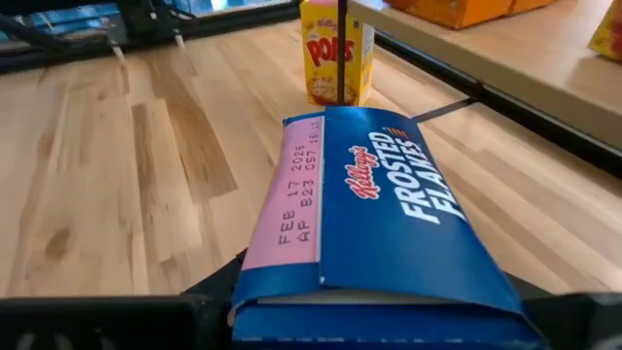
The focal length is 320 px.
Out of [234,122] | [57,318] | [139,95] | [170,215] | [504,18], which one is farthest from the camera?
[139,95]

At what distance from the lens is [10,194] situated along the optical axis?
12.07 inches

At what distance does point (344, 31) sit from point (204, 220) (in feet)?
0.659

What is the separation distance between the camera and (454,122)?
0.375 metres

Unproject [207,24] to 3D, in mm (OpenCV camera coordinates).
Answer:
(-225, -309, 642)

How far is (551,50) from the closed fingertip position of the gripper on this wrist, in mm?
143

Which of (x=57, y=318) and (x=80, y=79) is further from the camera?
(x=80, y=79)

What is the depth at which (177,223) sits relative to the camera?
27.4 centimetres

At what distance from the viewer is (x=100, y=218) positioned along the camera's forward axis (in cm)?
28.0

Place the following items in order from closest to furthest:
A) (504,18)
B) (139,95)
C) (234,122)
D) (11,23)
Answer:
(504,18) → (234,122) → (139,95) → (11,23)

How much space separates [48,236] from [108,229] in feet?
0.163

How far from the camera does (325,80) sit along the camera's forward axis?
385mm

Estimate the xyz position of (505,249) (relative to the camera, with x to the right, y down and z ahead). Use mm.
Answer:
(147, 58, 244)

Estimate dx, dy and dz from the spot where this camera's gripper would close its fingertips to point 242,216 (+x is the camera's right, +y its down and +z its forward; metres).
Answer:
(-0.076, 0.017, 0.168)

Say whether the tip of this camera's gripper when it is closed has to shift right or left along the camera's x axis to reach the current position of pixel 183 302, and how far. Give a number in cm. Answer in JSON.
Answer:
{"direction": "left", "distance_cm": 2.6}

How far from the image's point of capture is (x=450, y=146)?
342 millimetres

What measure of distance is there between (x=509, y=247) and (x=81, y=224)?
362 mm

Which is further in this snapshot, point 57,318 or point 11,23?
point 11,23

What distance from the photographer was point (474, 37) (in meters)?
0.173

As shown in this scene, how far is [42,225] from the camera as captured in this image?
277mm

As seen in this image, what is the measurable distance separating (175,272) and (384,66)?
41.7 cm

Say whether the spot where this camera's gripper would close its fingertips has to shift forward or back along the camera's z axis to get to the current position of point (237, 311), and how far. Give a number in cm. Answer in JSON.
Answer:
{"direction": "back", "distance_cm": 5.7}

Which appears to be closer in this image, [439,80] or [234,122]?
[234,122]

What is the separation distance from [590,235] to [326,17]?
0.315 m

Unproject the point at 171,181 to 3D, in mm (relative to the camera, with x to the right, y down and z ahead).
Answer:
(-145, 6, 314)

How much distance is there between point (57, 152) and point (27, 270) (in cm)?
16.9

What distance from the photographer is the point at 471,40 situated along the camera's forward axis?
0.558 ft
